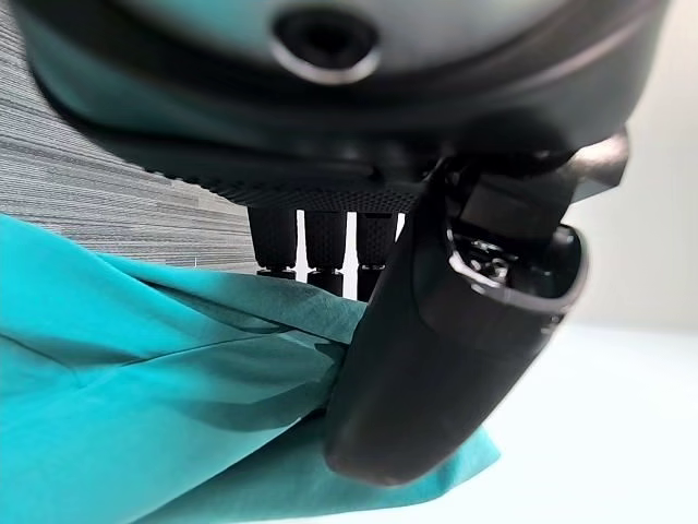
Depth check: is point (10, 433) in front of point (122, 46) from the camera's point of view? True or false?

false

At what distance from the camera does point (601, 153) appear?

6.3 cm

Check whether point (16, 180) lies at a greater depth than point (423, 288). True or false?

true

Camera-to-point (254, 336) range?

12.0 cm

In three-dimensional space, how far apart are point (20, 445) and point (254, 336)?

7.5 cm

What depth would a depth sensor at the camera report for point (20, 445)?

9.8 cm

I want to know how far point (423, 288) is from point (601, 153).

4.3 cm

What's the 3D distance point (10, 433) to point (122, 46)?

12.6 cm

